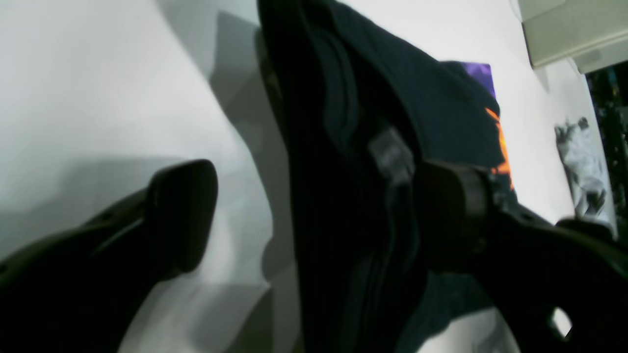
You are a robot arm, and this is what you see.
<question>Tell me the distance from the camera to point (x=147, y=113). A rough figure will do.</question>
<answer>117 mm or so.</answer>
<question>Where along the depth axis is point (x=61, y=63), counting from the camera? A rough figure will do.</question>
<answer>Somewhere near 103 mm.</answer>
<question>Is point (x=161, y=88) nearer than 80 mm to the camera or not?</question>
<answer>No</answer>
